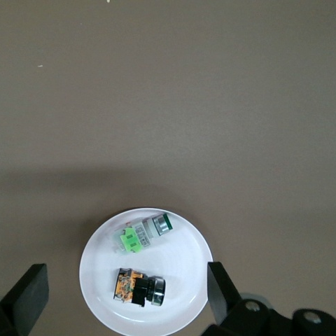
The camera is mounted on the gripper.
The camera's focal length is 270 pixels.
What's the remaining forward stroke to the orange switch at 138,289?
18 cm
